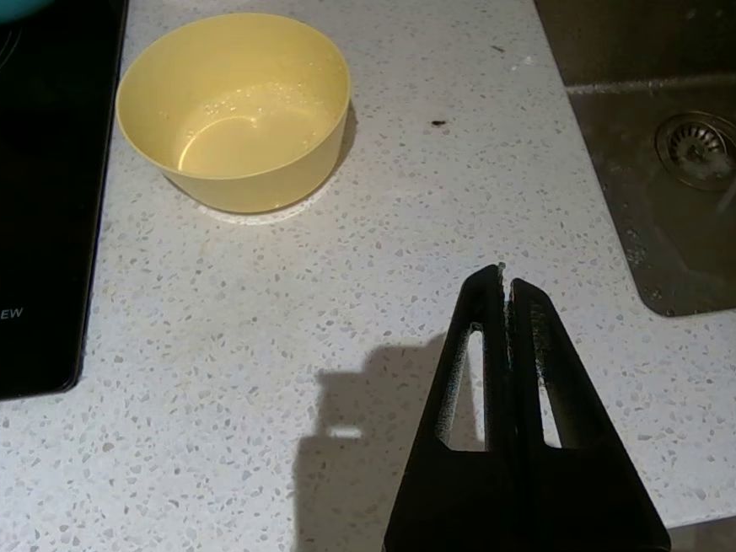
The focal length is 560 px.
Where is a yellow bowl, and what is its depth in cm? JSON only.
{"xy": [233, 110], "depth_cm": 34.8}
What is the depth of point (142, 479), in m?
0.253
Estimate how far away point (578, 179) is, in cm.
33.9
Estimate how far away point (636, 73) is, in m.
0.656
